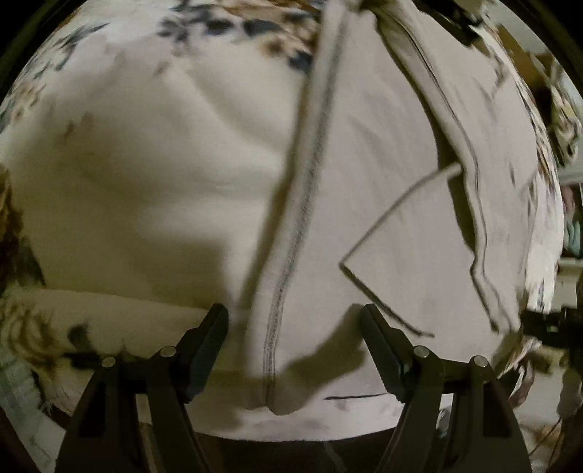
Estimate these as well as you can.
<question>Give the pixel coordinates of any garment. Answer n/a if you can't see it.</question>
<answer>(383,204)</answer>
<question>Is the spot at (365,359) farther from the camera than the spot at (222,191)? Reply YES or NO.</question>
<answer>YES</answer>
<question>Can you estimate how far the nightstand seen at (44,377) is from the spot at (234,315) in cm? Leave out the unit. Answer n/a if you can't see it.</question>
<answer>n/a</answer>
